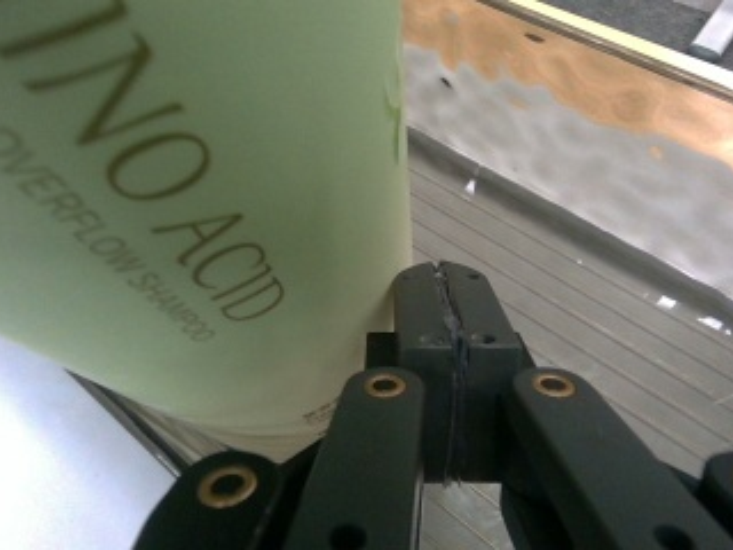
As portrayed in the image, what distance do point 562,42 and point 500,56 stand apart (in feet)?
0.08

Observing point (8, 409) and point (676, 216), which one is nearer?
point (676, 216)

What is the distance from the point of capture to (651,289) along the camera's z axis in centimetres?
17.9

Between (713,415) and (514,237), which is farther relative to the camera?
(514,237)

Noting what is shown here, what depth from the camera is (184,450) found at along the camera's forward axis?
173 millimetres

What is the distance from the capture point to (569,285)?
0.604 ft

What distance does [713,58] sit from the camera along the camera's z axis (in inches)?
41.43

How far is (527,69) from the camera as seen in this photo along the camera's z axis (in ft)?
0.53

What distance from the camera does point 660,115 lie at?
14.2cm

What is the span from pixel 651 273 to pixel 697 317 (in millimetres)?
22

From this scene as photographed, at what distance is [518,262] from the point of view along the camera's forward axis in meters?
0.19

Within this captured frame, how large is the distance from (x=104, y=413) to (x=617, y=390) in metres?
0.18

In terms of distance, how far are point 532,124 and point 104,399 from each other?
185 millimetres

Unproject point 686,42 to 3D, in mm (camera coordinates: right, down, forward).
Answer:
(743, -541, 1110)

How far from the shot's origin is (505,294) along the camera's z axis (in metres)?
0.19

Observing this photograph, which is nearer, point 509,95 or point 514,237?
point 509,95

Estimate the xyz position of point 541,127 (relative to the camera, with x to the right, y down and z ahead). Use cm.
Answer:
(6.3, -5.3, 17.6)
